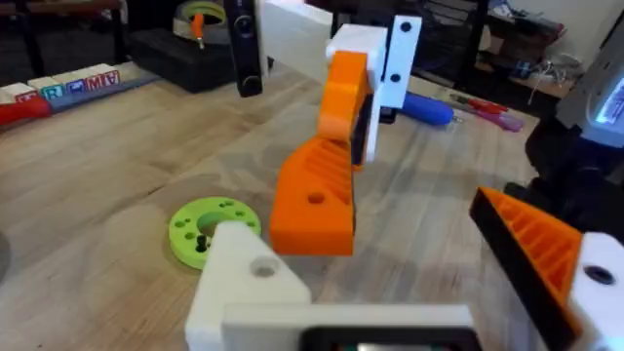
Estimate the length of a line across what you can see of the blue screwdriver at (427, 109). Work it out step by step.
Actual span ~ 4.6 cm
Endpoints: (423, 121), (431, 98)
Span in pixels = sqrt((431 - 423)**2 + (121 - 98)**2) = 24 px
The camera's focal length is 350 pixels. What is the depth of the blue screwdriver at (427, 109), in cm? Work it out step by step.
Distance from the camera = focal length * actual span / span in pixels = 350 * 4.6 / 24 = 67.1 cm
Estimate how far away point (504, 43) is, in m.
1.763
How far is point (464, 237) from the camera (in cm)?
44.2
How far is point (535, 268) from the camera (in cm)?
12.1
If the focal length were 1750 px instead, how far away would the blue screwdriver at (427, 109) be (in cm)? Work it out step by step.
Distance from the camera = focal length * actual span / span in pixels = 1750 * 4.6 / 24 = 335.4 cm
